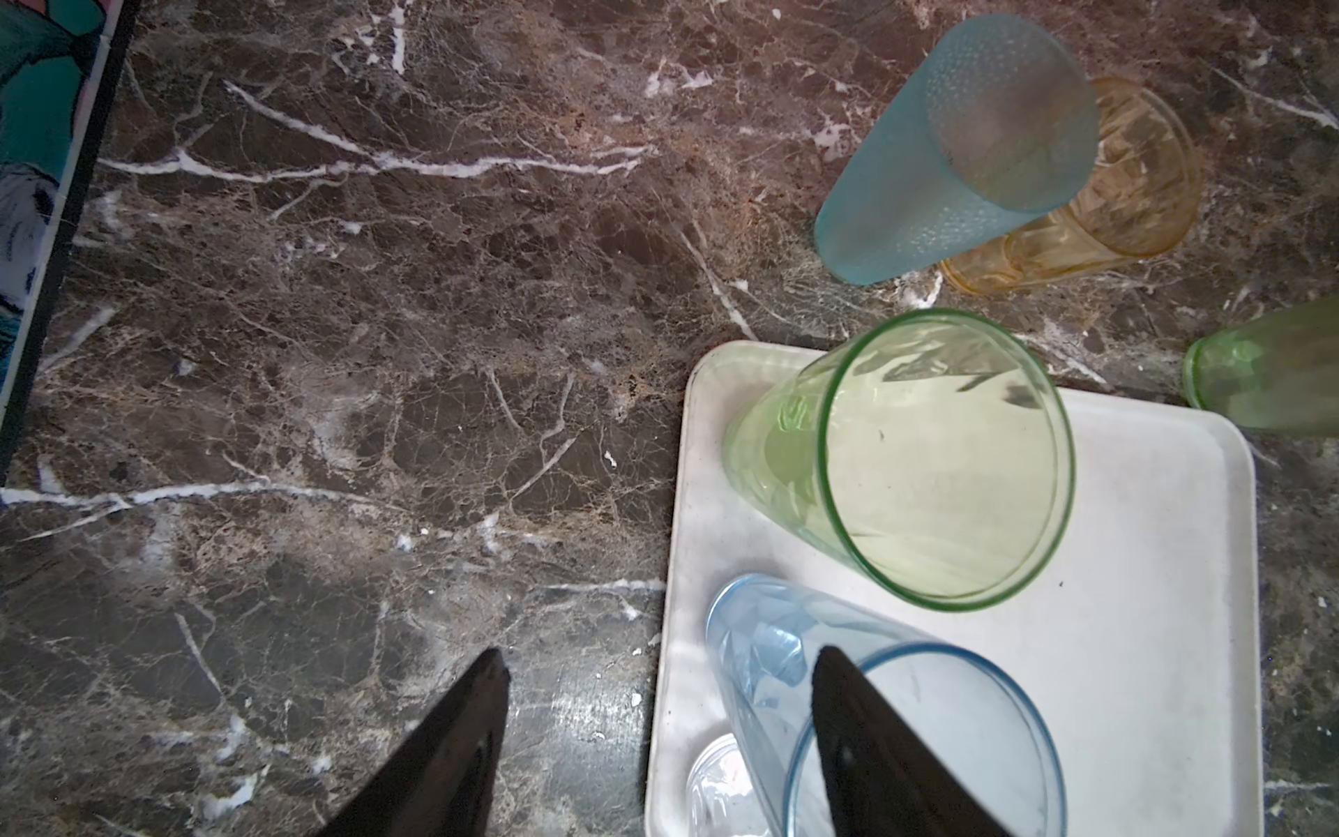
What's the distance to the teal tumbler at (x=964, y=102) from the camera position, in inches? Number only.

7.3

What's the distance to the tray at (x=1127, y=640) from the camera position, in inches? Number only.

11.7

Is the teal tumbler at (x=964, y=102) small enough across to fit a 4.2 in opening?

Yes.

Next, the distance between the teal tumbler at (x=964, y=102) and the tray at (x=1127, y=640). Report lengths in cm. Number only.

32.6

